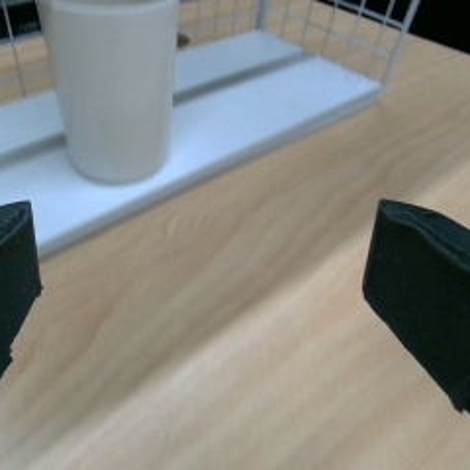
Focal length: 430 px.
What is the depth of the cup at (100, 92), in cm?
24.1
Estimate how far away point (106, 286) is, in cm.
23.0
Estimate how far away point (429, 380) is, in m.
0.200
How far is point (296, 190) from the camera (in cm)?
29.3
